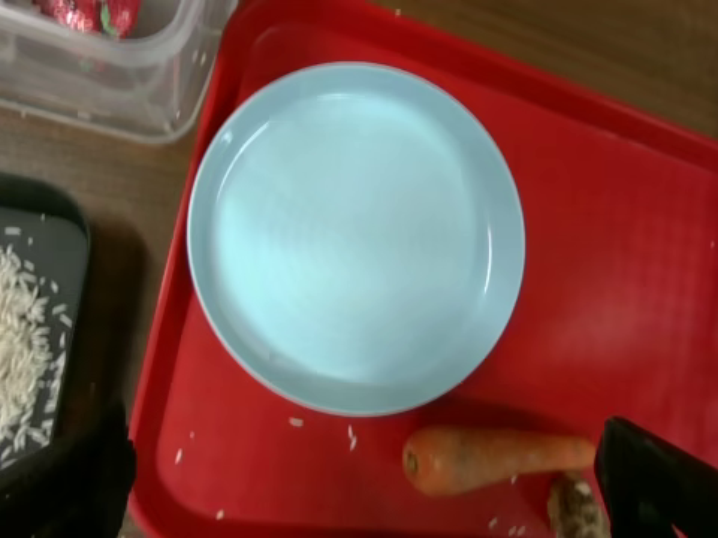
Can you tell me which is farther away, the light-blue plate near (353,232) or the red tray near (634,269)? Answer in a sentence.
Of the light-blue plate near (353,232) and the red tray near (634,269), the more remote from the camera is the red tray.

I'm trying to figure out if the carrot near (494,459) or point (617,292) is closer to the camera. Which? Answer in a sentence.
Of the carrot near (494,459) and point (617,292), the one in front from the camera's view is the carrot near (494,459).

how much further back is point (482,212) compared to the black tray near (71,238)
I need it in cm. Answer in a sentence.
Subtracting the depth of the black tray near (71,238) from that of point (482,212) gives 5.6 cm.

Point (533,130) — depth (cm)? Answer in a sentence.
Seen from the camera, point (533,130) lies at a depth of 31.3 cm.

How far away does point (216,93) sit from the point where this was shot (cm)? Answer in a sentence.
In this image, the depth of point (216,93) is roughly 24.5 cm.

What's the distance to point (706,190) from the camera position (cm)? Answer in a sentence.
Point (706,190) has a depth from the camera of 35.2 cm.

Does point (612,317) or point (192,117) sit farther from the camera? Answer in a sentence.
Between point (612,317) and point (192,117), the one lying at greater depth is point (612,317).

